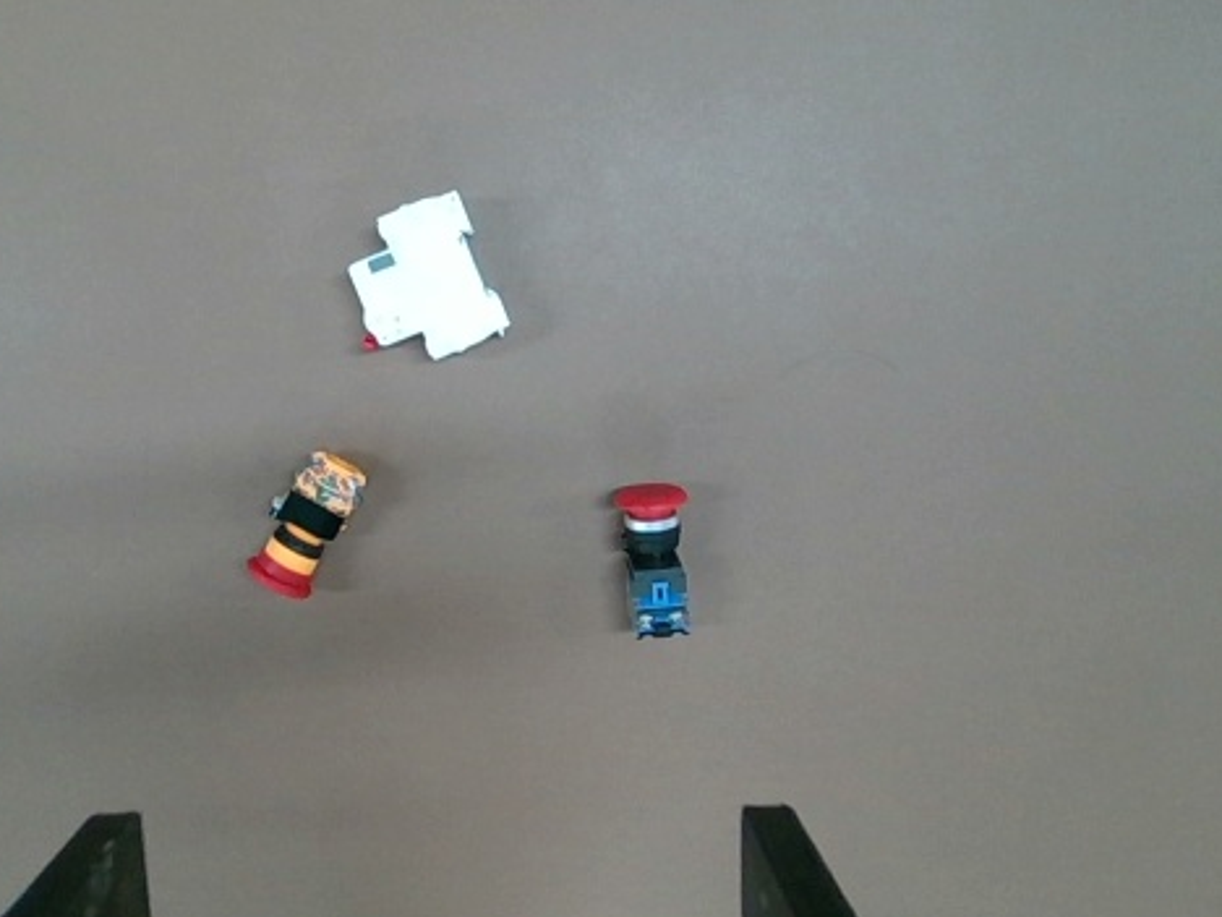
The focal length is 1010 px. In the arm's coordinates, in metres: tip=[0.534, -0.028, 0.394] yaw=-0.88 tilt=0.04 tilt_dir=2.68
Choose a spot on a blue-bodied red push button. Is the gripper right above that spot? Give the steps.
Blue-bodied red push button: pixel (651, 557)
Going straight down, the gripper lands at: (512, 469)
Offset right in the picture: about 0.074 m
Offset up in the picture: about -0.043 m
Picture right, in the arm's axes = (cos(yaw), sin(yaw)) = (cos(-0.88), sin(-0.88)) = (0.637, -0.771)
Picture up, in the arm's axes = (-sin(yaw), cos(yaw)) = (0.771, 0.637)
Move = offset right * picture right + offset up * picture up = 0.074 * (0.637, -0.771) + (-0.043) * (0.771, 0.637) = (0.014, -0.084) m
New position = tip + move = (0.534, -0.028) + (0.014, -0.084) = (0.548, -0.112) m
Distance to move = sqrt(0.014^2 + (-0.084)^2) = 0.085 m
Lined up (within 0.02 m)? 0.085 >= 0.02, so no
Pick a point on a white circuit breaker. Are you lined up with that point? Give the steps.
White circuit breaker: pixel (426, 280)
Going straight down, the gripper lands at: (512, 469)
Offset right in the picture: about -0.040 m
Offset up in the picture: about 0.102 m
Picture right, in the arm's axes = (cos(yaw), sin(yaw)) = (cos(-0.88), sin(-0.88)) = (0.637, -0.771)
Picture up, in the arm's axes = (-sin(yaw), cos(yaw)) = (0.771, 0.637)
Move = offset right * picture right + offset up * picture up = -0.040 * (0.637, -0.771) + 0.102 * (0.771, 0.637) = (0.053, 0.096) m
New position = tip + move = (0.534, -0.028) + (0.053, 0.096) = (0.587, 0.068) m
Distance to move = sqrt(0.053^2 + 0.096^2) = 0.110 m
Lined up (within 0.02 m)? 0.110 >= 0.02, so no
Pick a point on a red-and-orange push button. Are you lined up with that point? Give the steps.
Red-and-orange push button: pixel (309, 523)
Going straight down, the gripper lands at: (512, 469)
Offset right in the picture: about -0.106 m
Offset up in the picture: about -0.024 m
Picture right, in the arm's axes = (cos(yaw), sin(yaw)) = (cos(-0.88), sin(-0.88)) = (0.637, -0.771)
Picture up, in the arm's axes = (-sin(yaw), cos(yaw)) = (0.771, 0.637)
Move = offset right * picture right + offset up * picture up = -0.106 * (0.637, -0.771) + (-0.024) * (0.771, 0.637) = (-0.086, 0.066) m
New position = tip + move = (0.534, -0.028) + (-0.086, 0.066) = (0.448, 0.038) m
Distance to move = sqrt((-0.086)^2 + 0.066^2) = 0.108 m
Lined up (within 0.02 m)? 0.108 >= 0.02, so no
